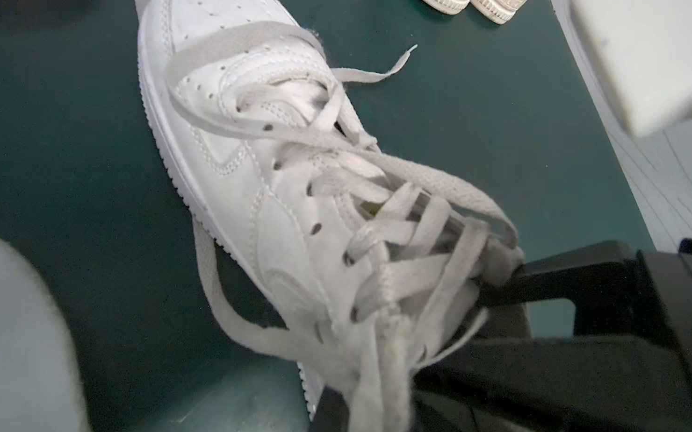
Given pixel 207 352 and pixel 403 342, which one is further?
pixel 207 352

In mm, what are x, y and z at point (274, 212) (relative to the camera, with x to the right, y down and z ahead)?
(-23, -1, 103)

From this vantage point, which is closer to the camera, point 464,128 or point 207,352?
point 207,352

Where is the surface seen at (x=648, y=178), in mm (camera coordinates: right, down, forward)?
(428, -50, 413)

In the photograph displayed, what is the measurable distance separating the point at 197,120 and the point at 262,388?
4.51 inches

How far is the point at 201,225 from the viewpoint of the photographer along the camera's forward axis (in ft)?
0.509

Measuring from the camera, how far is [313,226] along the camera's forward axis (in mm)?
96

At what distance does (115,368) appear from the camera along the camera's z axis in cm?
13.2

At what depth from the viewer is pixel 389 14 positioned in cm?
25.1

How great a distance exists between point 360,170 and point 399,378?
6.0cm

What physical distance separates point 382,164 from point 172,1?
4.26 inches

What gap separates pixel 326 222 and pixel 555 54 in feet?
1.452

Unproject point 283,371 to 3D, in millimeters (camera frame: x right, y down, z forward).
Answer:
(-30, 70, 158)

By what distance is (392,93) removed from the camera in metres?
0.233

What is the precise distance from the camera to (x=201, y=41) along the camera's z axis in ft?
0.400

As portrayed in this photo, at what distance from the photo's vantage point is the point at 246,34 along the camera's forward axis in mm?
127

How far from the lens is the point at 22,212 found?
0.130 meters

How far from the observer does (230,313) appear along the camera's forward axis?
150mm

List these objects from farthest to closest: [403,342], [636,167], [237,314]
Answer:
[636,167] > [237,314] > [403,342]

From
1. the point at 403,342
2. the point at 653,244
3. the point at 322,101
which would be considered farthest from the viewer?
the point at 653,244

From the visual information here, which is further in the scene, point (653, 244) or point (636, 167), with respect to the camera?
point (636, 167)

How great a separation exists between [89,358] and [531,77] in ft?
1.380

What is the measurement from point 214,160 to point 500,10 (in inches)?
13.13
